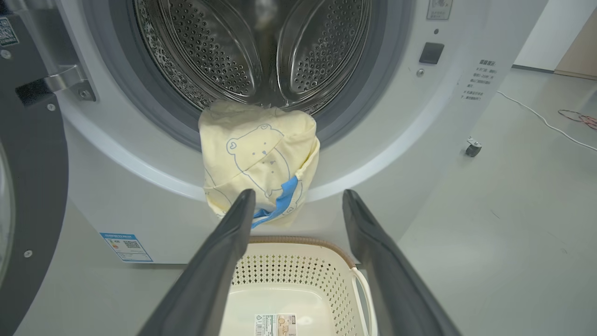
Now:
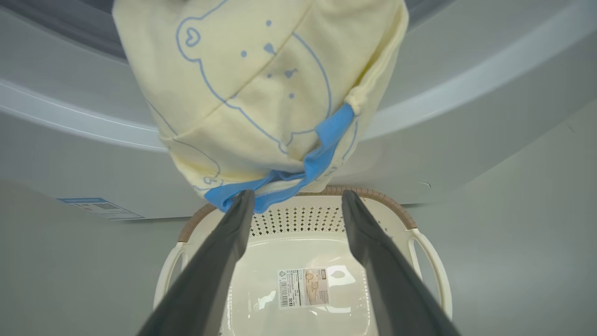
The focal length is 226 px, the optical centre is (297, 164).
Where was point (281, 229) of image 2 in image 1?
[261, 278]
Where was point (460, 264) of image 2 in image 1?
hidden
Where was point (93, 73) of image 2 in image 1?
[179, 154]
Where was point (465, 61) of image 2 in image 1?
[357, 161]
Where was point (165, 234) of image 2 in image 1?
[165, 278]
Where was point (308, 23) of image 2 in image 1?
[280, 144]
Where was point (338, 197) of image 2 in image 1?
[304, 246]
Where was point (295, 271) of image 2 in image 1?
[270, 316]
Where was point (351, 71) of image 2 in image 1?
[297, 163]
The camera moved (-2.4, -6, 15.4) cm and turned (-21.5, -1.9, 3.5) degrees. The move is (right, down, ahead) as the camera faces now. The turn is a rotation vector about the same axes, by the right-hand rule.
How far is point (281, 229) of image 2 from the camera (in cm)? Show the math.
Match in image 1: (261, 278)
Lens distortion: small
With the camera's turn undone = (261, 278) rotated by (21.5, 1.9, -3.5) degrees = (276, 186)
Shift in y = 186 − 229 = -43 px
Pixels from centre = 186 − 164 = 22 px
Depth = (focal length × move down − pixels from centre × move ahead) ÷ shift = (226 × (-6) − 22 × 15.4) ÷ (-43) = (-1356 − 338.8) ÷ (-43) = -1694.8 ÷ (-43) = 39.4 cm
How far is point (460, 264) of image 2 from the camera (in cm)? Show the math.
Match in image 1: hidden, so can't triangulate
Depth ≈ 38.9 cm
